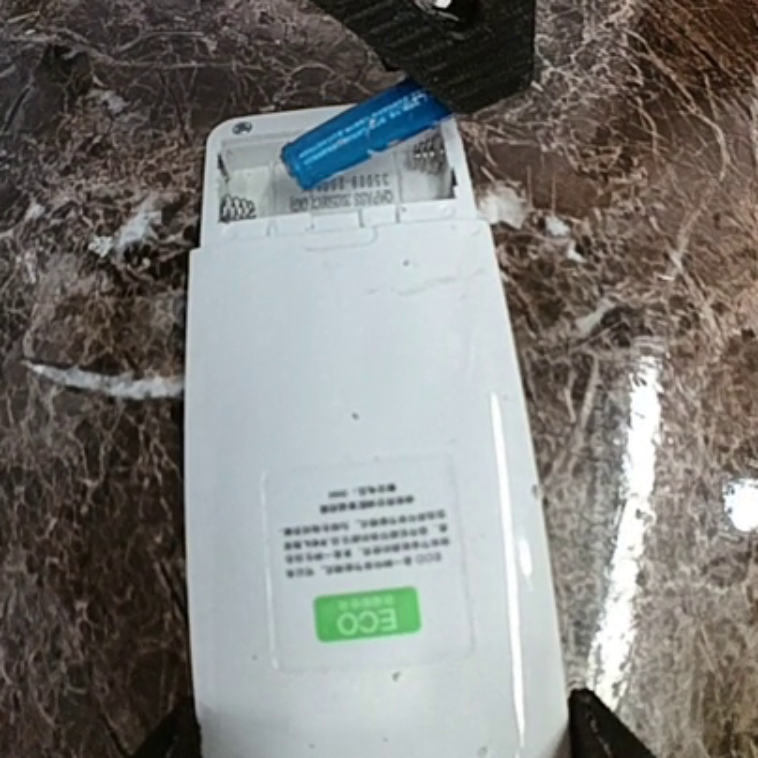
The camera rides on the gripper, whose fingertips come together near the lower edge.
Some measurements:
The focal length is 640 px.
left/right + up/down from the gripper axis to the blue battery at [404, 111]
2 mm to the right; 88 mm up
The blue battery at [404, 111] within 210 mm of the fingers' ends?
yes
